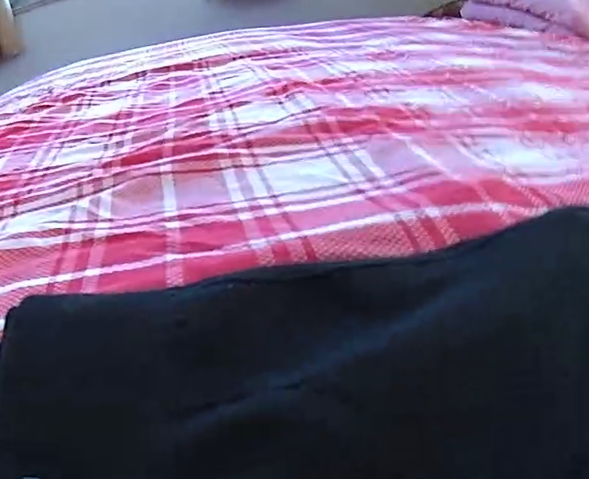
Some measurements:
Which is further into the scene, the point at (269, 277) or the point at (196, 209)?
the point at (196, 209)
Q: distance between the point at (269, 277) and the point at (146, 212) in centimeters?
12.9 cm
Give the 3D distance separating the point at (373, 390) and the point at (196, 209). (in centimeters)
17.0 cm
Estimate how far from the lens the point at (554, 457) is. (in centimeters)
11.1 cm
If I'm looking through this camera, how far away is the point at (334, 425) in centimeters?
11.7 cm
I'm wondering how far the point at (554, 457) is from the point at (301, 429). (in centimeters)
7.2 cm
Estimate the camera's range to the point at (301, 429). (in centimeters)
11.6 cm
